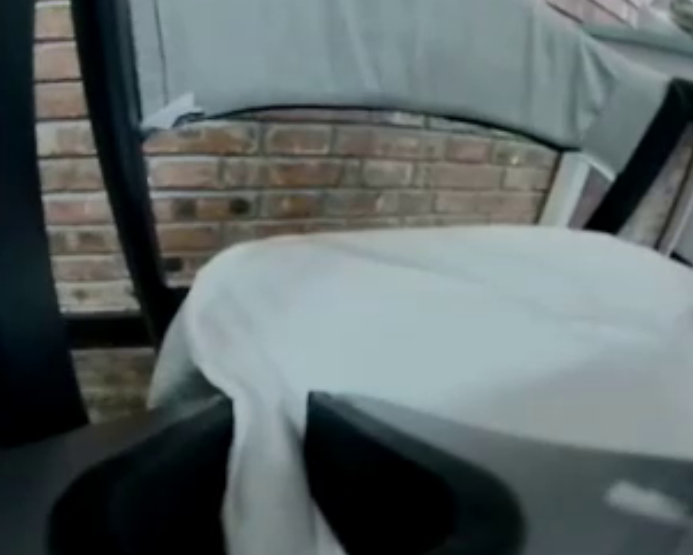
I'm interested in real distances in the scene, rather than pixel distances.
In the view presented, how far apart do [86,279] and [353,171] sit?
20.94 inches

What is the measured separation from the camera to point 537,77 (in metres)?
0.339

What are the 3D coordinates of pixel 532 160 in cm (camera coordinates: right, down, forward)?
(45.5, -26.6, 77.7)

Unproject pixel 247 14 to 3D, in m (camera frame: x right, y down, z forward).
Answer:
(-0.068, -0.197, 0.208)

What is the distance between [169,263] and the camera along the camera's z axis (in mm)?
570

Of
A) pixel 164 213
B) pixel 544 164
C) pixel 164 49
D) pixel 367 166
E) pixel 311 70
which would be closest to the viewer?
pixel 164 49

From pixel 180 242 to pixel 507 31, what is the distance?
571 mm

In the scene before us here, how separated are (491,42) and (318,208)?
15.35 inches

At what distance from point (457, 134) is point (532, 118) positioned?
11.99 inches

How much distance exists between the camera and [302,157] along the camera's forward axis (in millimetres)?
553

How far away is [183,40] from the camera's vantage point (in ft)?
0.518

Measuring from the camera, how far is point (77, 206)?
439 mm

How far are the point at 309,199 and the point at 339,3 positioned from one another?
1.200 feet

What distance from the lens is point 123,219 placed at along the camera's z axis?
17.7 centimetres

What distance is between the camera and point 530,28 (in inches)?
12.52

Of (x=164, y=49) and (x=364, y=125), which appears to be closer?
(x=164, y=49)

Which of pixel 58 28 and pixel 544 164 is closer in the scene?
pixel 58 28

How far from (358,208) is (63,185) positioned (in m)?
0.522

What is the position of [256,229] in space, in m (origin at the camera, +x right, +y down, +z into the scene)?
(-0.159, -0.086, 0.599)

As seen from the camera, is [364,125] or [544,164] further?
[544,164]

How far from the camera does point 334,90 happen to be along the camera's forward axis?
30.9 centimetres

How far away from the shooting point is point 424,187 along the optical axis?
2.279 ft

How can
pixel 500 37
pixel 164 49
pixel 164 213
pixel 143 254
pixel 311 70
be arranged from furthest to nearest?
pixel 164 213
pixel 500 37
pixel 311 70
pixel 143 254
pixel 164 49
